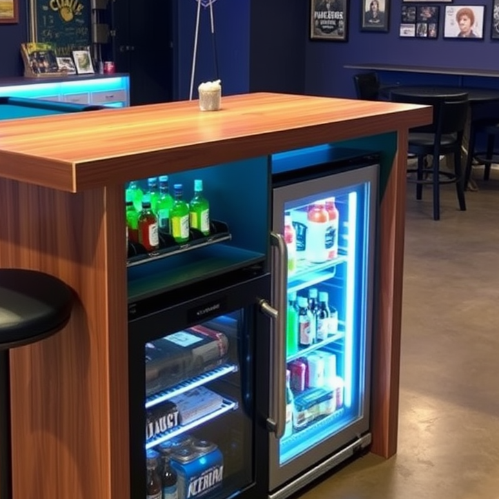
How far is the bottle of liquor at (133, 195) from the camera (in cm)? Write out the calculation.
Edge pixels: (137, 182), (137, 213)
Actual span ~ 9.2 cm
Apparent span = 213 - 182 = 31 px
Focal length ~ 840 px
Distance from the camera = focal length * actual span / apparent span = 840 * 9.2 / 31 = 249.3 cm
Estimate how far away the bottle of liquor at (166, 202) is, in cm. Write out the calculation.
Edge pixels: (166, 175), (163, 234)
Actual span ~ 17.4 cm
Apparent span = sqrt((166 - 163)**2 + (234 - 175)**2) = 59 px
Distance from the camera = focal length * actual span / apparent span = 840 * 17.4 / 59 = 247.7 cm
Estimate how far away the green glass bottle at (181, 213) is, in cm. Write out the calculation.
Edge pixels: (178, 183), (180, 244)
Actual span ~ 17.7 cm
Apparent span = sqrt((180 - 178)**2 + (244 - 183)**2) = 61 px
Distance from the camera = focal length * actual span / apparent span = 840 * 17.7 / 61 = 243.7 cm
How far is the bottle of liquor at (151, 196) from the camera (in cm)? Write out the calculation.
Edge pixels: (155, 176), (155, 215)
Actual span ~ 11.7 cm
Apparent span = 215 - 176 = 39 px
Distance from the camera = focal length * actual span / apparent span = 840 * 11.7 / 39 = 252.0 cm
